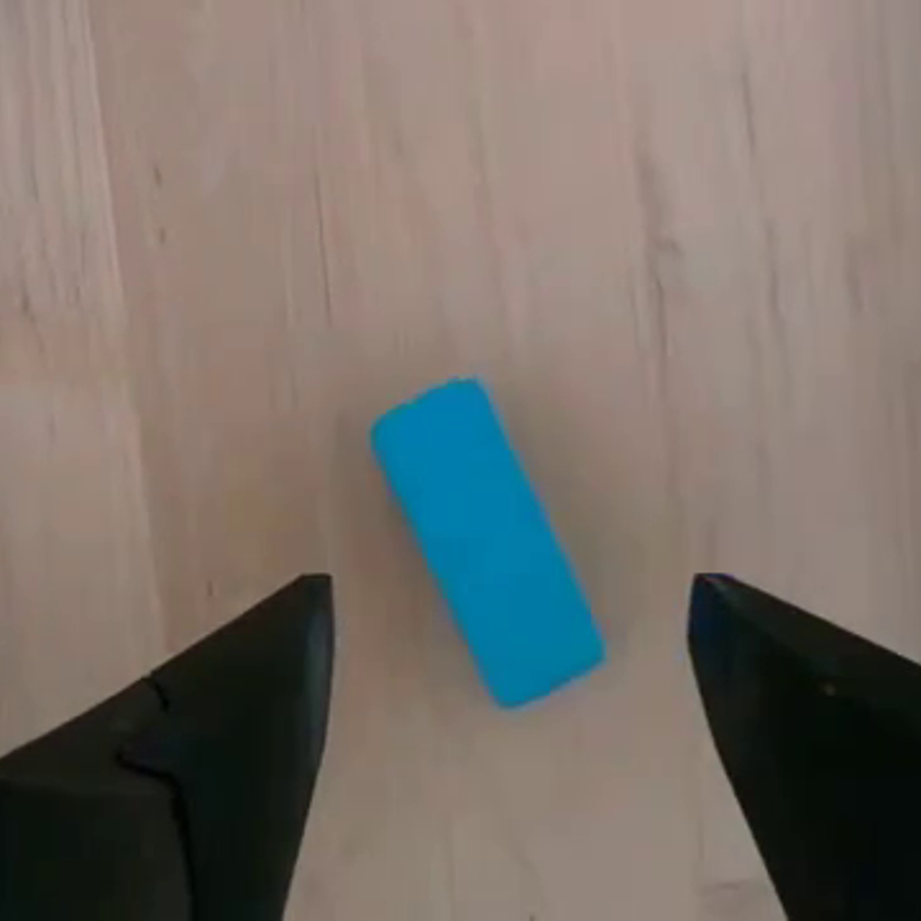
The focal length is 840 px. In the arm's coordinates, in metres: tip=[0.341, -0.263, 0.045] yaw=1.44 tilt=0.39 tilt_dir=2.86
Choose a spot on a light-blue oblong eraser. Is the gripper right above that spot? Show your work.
Light-blue oblong eraser: pixel (487, 541)
Spot straight below the gripper: (485, 575)
Error right in the picture ≈ 0.000 m
Error up in the picture ≈ 0.006 m
Picture right, in the arm's axes = (cos(yaw), sin(yaw)) = (cos(1.44), sin(1.44)) = (0.130, 0.991)
Picture up, in the arm's axes = (-sin(yaw), cos(yaw)) = (-0.991, 0.130)
Move = error right × picture right + error up × picture up = 0.000 × (0.130, 0.991) + 0.006 × (-0.991, 0.130) = (-0.006, 0.001) m
New position = tip + move = (0.341, -0.263) + (-0.006, 0.001) = (0.335, -0.262) m
Distance to move = √((-0.006)² + 0.001²) = 0.006 m
Lined up (within 0.02 m)? 0.006 < 0.02, so yes
